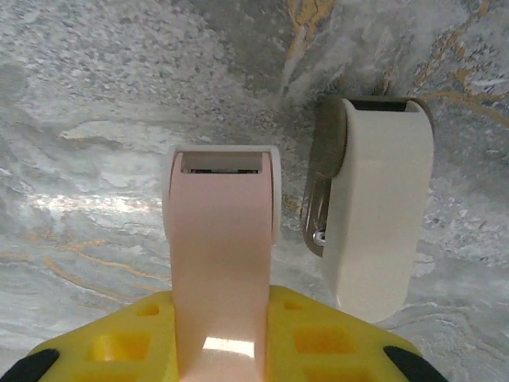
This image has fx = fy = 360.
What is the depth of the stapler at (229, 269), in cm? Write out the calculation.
True size ≈ 2.1 cm
Edges: (171, 269), (270, 269)
Size in the image = 270 - 171 = 99 px
Depth = focal length · true size / size in the image = 360 · 2.1 / 99 = 7.6 cm
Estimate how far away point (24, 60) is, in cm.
11.7
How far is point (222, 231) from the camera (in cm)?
7.5
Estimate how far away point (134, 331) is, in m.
0.071
